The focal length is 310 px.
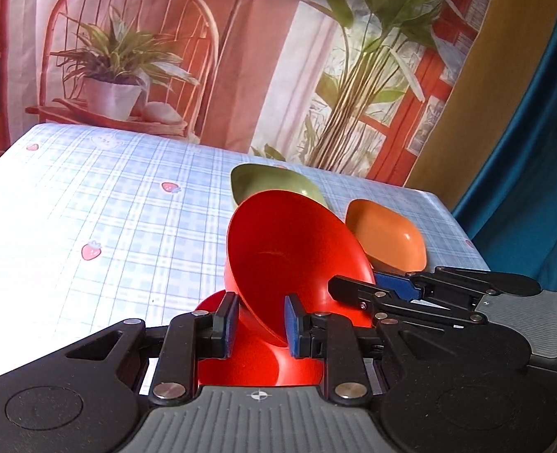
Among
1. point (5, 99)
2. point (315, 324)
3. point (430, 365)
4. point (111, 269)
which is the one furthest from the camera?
point (5, 99)

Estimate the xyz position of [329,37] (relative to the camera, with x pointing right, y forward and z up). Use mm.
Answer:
(94, 472, 333)

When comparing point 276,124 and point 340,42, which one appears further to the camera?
point 276,124

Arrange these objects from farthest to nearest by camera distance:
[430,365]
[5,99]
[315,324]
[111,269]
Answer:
[5,99]
[111,269]
[315,324]
[430,365]

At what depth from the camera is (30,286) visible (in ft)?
0.713

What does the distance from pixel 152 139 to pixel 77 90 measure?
0.763 feet

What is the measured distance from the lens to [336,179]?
558 mm

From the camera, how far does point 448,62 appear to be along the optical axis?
49.2cm

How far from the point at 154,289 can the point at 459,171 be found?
2.362 feet

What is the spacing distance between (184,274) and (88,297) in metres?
0.099

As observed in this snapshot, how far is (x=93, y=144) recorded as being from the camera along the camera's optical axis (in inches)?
16.11

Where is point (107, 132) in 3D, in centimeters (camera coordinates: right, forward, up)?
(-28.6, 44.9, 15.8)

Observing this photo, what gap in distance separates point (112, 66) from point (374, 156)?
0.559 m

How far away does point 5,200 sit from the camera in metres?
0.271

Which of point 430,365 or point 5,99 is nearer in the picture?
point 430,365

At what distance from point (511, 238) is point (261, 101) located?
0.567 meters

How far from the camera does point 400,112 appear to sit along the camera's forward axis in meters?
0.568

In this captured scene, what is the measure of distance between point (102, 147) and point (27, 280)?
0.857 feet

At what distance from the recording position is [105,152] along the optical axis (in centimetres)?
40.3

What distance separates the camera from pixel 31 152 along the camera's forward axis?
0.348m

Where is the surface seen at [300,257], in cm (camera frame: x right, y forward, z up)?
(1.5, 21.9, -2.2)

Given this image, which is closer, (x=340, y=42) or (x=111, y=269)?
(x=111, y=269)

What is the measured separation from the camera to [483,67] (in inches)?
19.22
